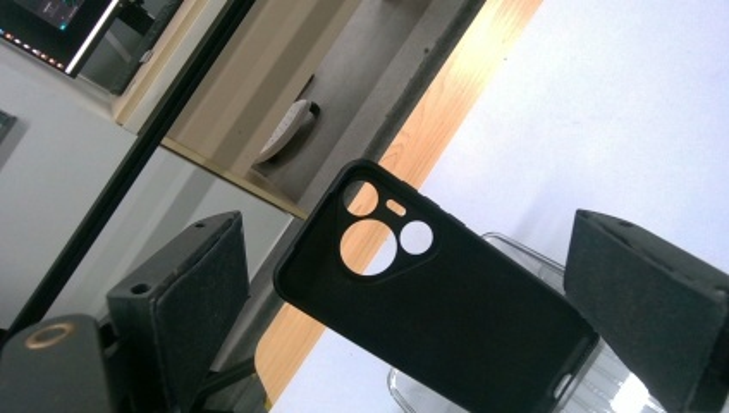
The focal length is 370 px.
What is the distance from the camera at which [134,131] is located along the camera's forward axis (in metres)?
1.07

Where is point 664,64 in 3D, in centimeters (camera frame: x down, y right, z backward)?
(-9.5, 20.1, -24.9)

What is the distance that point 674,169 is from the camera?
0.22m

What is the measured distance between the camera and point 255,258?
1.45 meters

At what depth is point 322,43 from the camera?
4.321 feet

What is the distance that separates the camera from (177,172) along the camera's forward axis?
1.18m

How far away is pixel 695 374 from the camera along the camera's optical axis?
6.1 centimetres

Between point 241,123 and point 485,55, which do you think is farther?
point 241,123

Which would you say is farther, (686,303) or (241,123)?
(241,123)

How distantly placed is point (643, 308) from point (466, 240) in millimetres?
120

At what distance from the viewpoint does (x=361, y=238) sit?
37.0 centimetres

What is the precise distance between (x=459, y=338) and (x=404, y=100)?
1375 mm

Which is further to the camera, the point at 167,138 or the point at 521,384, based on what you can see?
the point at 167,138

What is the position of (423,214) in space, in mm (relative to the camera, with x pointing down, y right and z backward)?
(4, 29, -188)

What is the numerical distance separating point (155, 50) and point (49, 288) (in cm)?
74.1

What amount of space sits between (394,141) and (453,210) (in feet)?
0.48

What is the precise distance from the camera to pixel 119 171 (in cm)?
84.0
